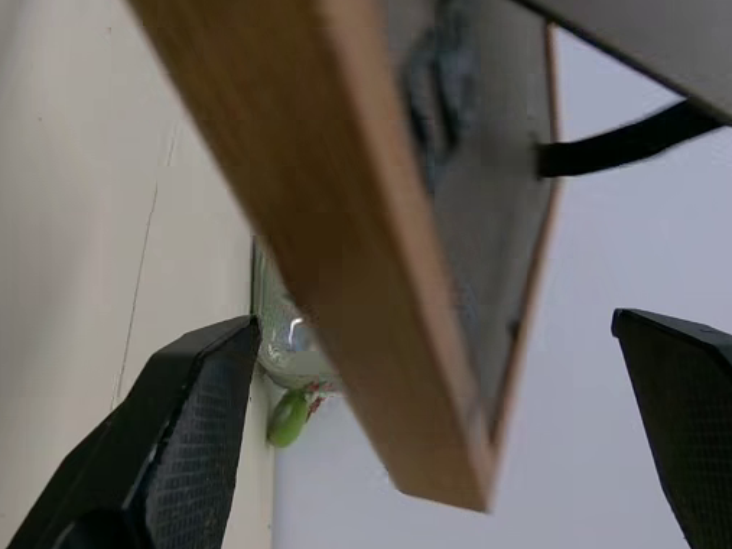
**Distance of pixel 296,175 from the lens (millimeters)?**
about 74 mm

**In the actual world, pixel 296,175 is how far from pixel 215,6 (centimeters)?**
about 2.1 cm

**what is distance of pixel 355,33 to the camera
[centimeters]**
about 6.8 cm

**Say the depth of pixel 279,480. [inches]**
about 23.9 in

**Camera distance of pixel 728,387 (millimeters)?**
about 70 mm

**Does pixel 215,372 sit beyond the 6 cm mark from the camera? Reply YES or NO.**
YES

